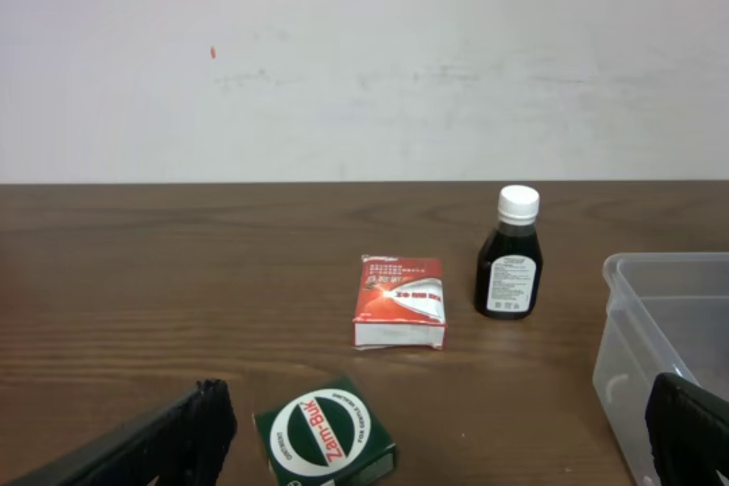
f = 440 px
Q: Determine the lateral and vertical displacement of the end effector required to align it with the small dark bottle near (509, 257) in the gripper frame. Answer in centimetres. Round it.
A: 6 to the right; 9 down
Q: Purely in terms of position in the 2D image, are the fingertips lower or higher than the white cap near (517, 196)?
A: lower
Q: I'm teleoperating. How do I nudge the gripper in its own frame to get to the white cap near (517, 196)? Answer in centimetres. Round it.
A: 7 to the right; 4 down; 24 forward
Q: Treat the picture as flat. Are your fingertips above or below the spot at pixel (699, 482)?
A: above
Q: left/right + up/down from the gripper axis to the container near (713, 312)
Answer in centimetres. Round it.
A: 19 to the right; 10 down
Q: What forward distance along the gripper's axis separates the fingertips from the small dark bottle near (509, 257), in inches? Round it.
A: 9
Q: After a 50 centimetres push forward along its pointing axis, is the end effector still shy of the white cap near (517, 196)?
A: nope
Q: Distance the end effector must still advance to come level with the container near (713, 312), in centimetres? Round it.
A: 17
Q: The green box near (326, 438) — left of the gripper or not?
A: yep
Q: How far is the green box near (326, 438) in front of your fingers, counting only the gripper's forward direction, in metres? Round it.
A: 0.10
